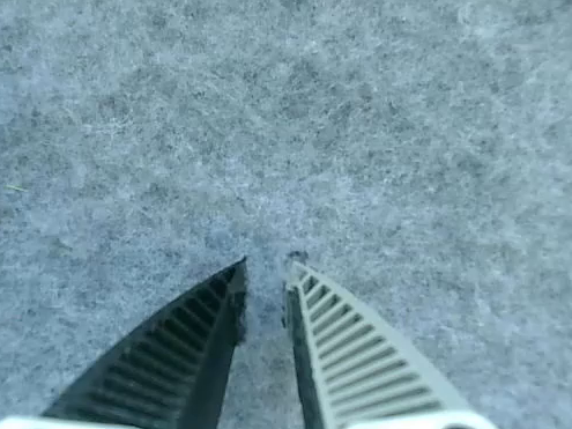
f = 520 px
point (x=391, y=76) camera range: 13.3 centimeters.
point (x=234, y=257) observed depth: 13.5 centimeters.
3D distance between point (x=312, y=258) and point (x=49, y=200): 7.2 centimeters.
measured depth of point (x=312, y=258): 13.4 centimeters.
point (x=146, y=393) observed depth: 8.8 centimeters.
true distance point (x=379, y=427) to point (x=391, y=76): 8.7 centimeters.
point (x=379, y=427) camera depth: 7.8 centimeters.
